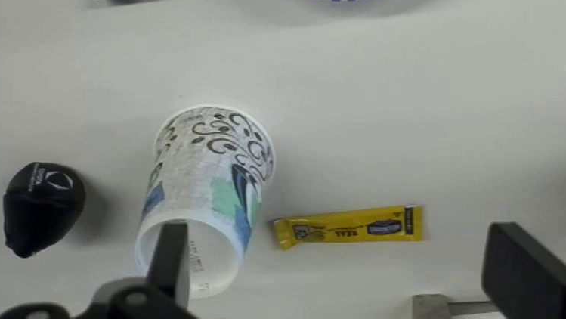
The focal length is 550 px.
Seen from the camera, pixel <463, 173> lies at a depth of 40 cm.
Pixel <276, 265> appears at a camera distance of 45 cm.
The camera is separated from pixel <525, 111> by 38 cm.
The camera is separated from pixel <1, 96> by 38 cm.
As far as I can tell, pixel <237, 51> is 36 cm from the camera.
The 3D distance between pixel <463, 173> and pixel <276, 265> comes to 16 cm.
The estimated depth of pixel <140, 45> from the camera is 36 cm.
